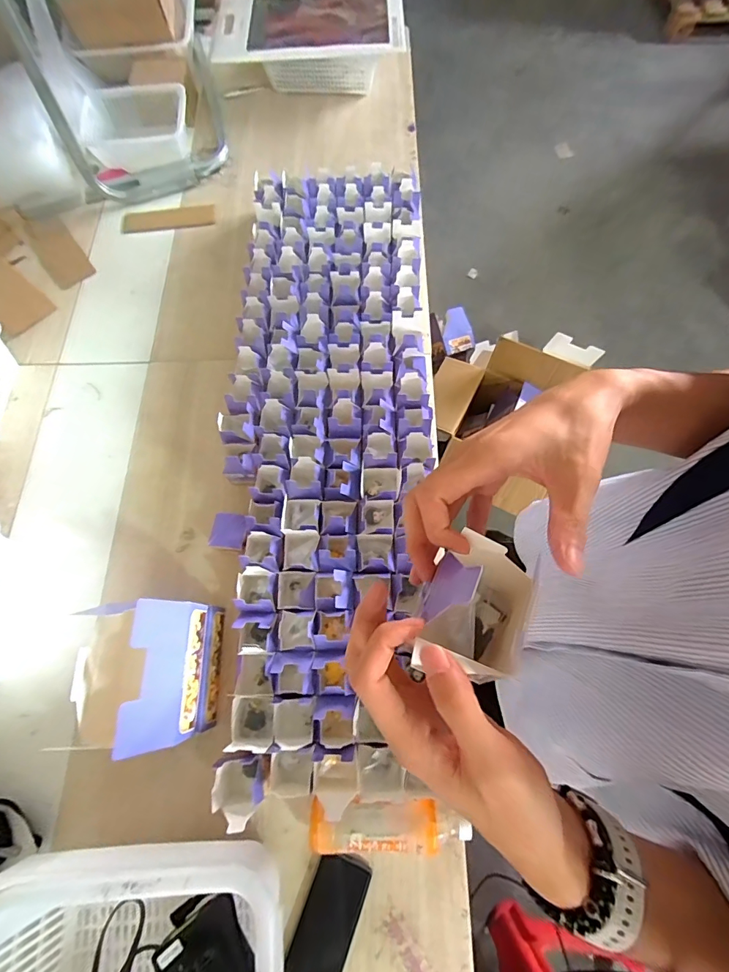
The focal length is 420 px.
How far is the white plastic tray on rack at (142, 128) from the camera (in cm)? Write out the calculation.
Opposite edges: (79, 131), (192, 131)
Actual size ~ 28.6 cm
Apparent size = 192 - 79 = 113 px
Depth = focal length * actual size / apparent size = 420 * 28.6 / 113 = 106.3 cm
